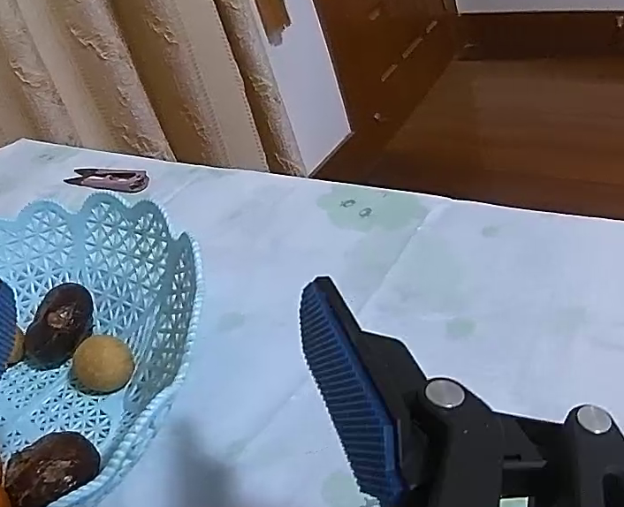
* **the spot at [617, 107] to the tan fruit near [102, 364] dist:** 193 centimeters
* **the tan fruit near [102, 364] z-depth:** 21 centimeters
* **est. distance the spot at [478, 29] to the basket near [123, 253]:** 232 centimeters
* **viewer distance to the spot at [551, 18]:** 199 centimeters
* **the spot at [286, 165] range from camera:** 111 centimeters
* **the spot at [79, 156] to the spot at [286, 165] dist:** 68 centimeters
